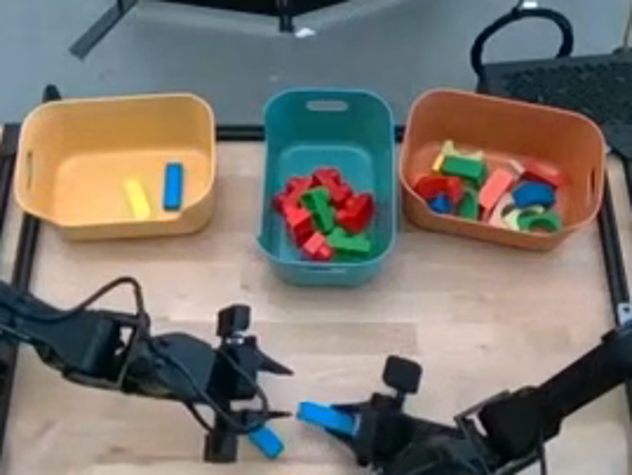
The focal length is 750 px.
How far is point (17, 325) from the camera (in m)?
0.731
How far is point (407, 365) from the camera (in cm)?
90.4
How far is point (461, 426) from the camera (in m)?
0.814
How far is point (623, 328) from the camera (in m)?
0.686
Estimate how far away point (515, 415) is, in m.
0.793
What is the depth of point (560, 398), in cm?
74.8
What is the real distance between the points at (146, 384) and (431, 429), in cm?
33.1
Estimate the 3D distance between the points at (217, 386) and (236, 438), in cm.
6.8
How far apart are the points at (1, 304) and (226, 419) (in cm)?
28.1
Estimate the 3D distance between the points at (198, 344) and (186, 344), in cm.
1.3
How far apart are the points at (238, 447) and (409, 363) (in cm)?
22.9
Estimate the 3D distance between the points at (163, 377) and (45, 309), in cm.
14.0
